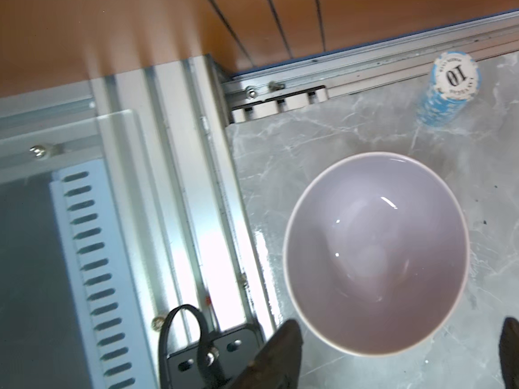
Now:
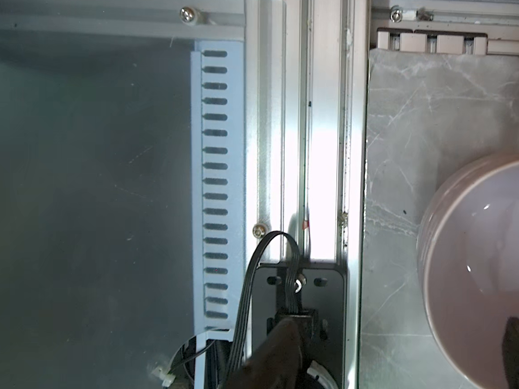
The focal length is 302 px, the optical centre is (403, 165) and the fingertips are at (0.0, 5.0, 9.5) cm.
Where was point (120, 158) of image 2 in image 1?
out of view
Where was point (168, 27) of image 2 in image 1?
[20, 169]
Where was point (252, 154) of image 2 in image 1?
[135, 253]
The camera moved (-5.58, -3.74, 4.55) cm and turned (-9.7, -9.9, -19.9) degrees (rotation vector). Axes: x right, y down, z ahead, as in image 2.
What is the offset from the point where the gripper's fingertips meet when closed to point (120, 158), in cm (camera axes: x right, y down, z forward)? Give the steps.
Match in image 1: out of view, so can't triangulate
Depth by eye ≈ 22.2 cm
Right of the camera = (x - centre x) · depth / focal length = (120 - 403) · 22.2 / 302 = -20.8 cm
Down from the camera = (y - centre y) · depth / focal length = (158 - 165) · 22.2 / 302 = -0.5 cm
From the fingertips = (right, down, depth) - fingertips = (-20.8, -0.5, 22.2) - (0.0, 5.0, 9.5) = (-20.8, -5.5, 12.7) cm
Would the fingertips close on that exact spot? no
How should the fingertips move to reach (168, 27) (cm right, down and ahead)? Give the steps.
Match in image 1: (20, 169)
Lens distortion: small, but non-square pixels can throw off triangulation
Depth by eye ≈ 21.6 cm
Right of the camera ≈ -16.8 cm
Down from the camera ≈ -9.2 cm
From the fingertips = (right, down, depth) - fingertips = (-16.8, -9.2, 21.6) - (0.0, 5.0, 9.5) = (-16.8, -14.2, 12.1) cm
Would the fingertips close on that exact spot? no
